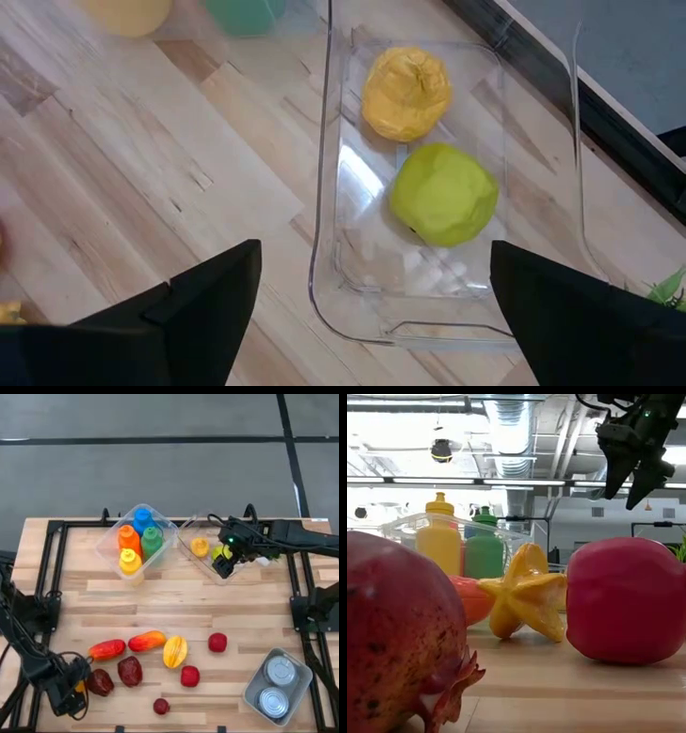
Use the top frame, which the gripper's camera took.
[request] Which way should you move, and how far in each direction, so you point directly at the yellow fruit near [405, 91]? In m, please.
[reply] Move 0.034 meters to the right and 0.037 meters up to align with the yellow fruit near [405, 91].
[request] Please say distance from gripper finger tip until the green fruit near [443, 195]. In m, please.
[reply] That's about 0.138 meters.
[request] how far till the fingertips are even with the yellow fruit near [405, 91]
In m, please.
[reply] Around 0.167 meters to go.
